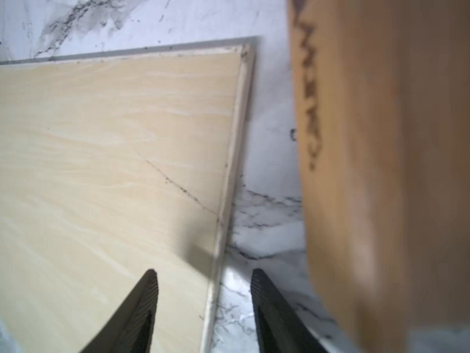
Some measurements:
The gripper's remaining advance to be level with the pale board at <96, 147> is 6.5 cm.
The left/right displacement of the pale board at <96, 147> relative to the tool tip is 7.6 cm left.
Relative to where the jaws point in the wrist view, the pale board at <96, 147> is 4.1 cm up.
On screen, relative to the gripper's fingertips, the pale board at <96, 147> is higher.
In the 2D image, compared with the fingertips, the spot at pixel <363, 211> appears higher.
